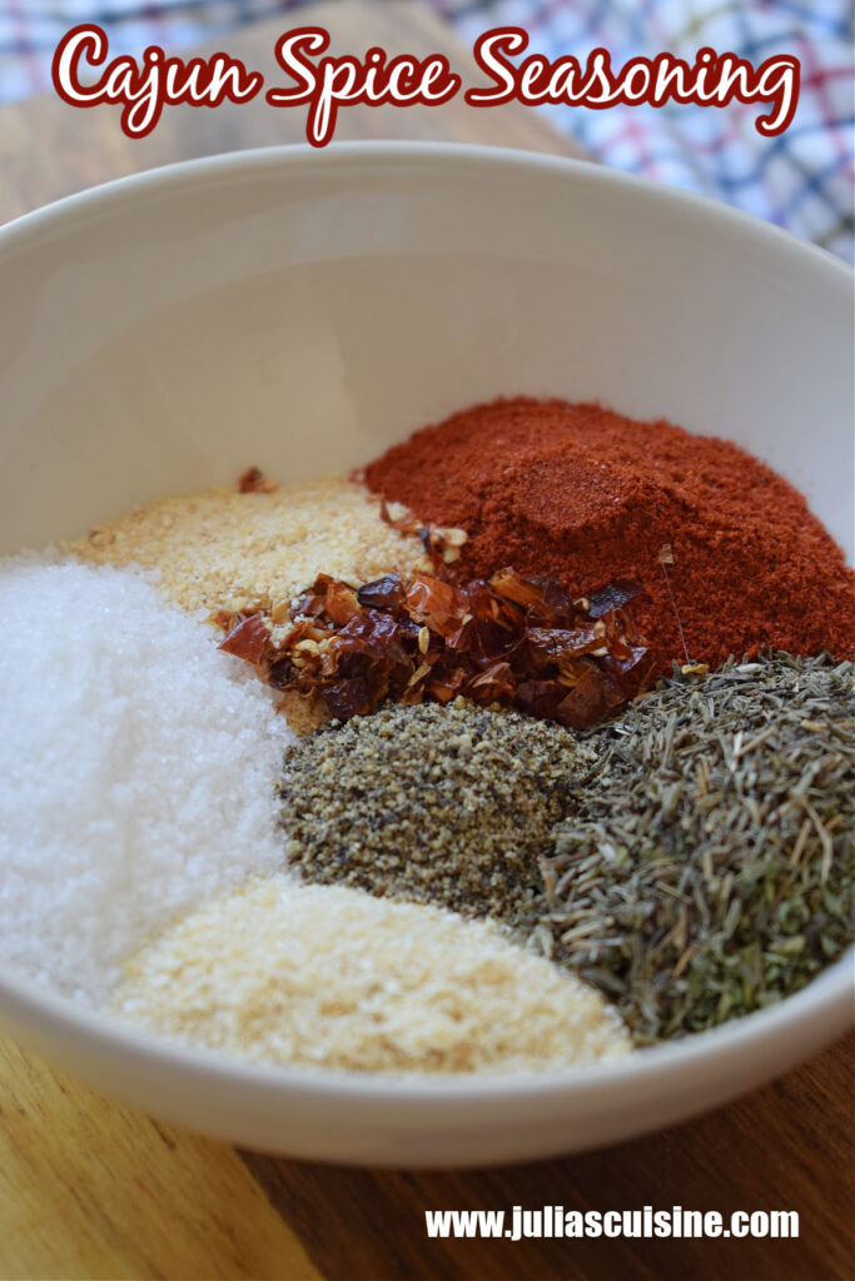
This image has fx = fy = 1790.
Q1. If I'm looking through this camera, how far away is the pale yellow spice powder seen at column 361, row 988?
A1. Approximately 8.2 inches

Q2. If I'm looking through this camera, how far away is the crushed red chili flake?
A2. Approximately 10.2 inches

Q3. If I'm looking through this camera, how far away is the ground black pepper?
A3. Approximately 9.2 inches

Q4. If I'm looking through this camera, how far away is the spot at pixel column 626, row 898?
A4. Approximately 8.7 inches

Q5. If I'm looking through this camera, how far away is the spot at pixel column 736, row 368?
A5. Approximately 11.2 inches

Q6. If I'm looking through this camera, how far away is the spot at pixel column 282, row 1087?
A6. Approximately 7.2 inches

